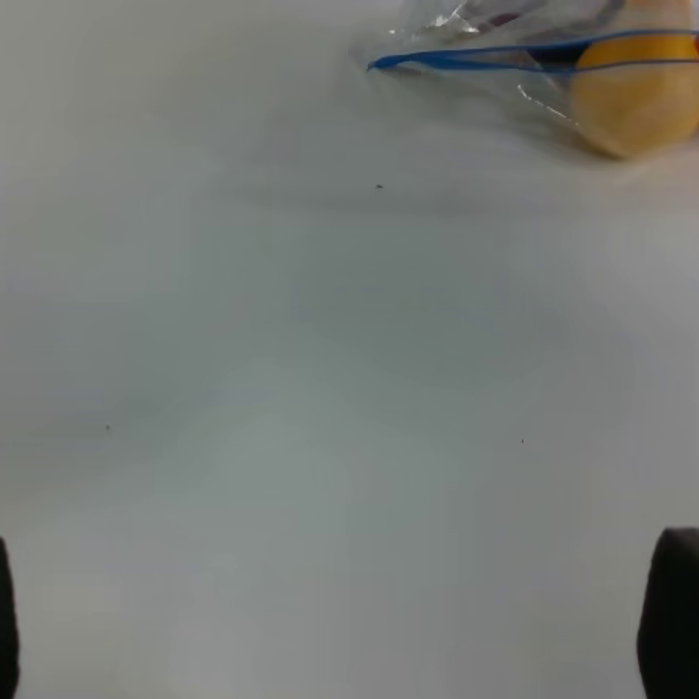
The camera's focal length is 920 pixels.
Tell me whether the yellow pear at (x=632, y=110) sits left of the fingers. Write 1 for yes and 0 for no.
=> 0
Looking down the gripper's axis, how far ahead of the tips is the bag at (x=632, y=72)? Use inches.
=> That'd be 14.0 inches.
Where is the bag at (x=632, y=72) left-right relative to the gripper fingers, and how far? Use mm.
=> Something like 151 millimetres right.
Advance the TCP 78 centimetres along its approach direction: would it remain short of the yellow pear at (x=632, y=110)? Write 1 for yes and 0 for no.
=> 0
